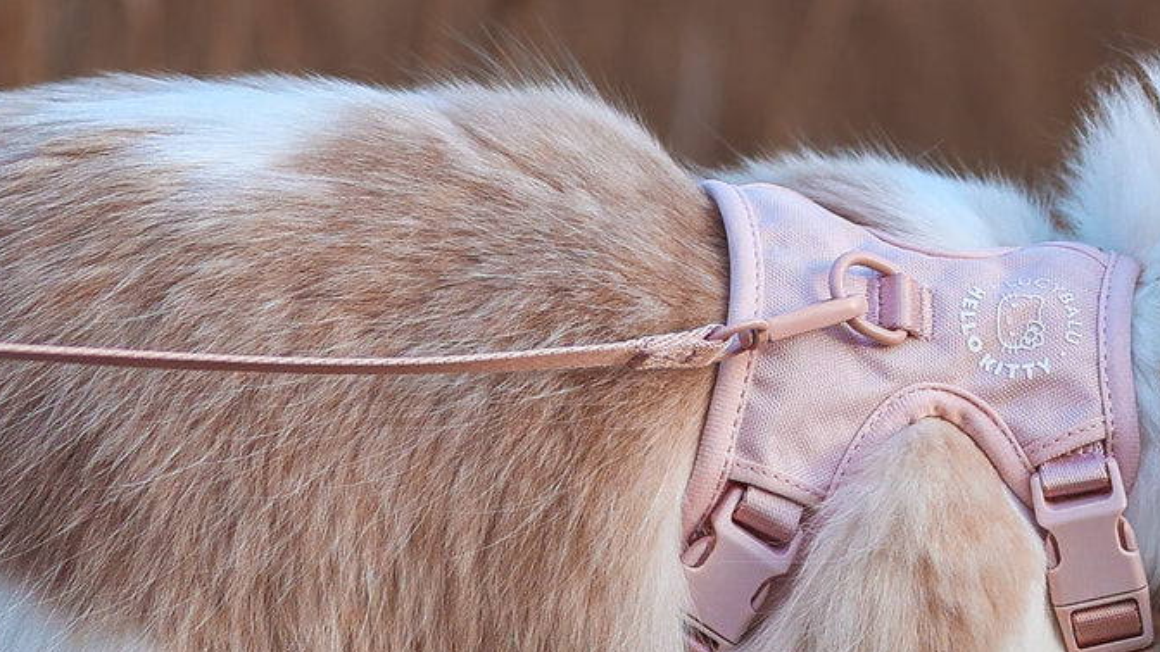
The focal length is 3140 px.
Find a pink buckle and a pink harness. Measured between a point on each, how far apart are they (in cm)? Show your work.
Pink buckle: pixel (1096, 578), depth ≈ 68.7 cm
Pink harness: pixel (901, 375), depth ≈ 68.6 cm
Difference in the image plane ≈ 6.2 cm
Depth difference = 68.7 − 68.6 = 0.1 cm
Straight-line distance = √(difference in the image plane² + depth difference²) = √(6.2² + 0.1²) = 6.2 cm
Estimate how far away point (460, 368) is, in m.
0.648
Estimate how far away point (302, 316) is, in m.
0.659
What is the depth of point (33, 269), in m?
0.659
